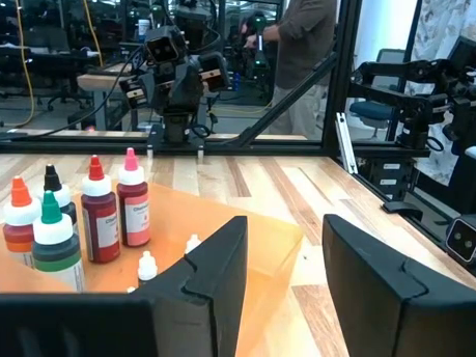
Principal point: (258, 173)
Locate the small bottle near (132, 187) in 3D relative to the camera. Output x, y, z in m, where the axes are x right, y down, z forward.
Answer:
[-0.144, 0.016, 0.386]
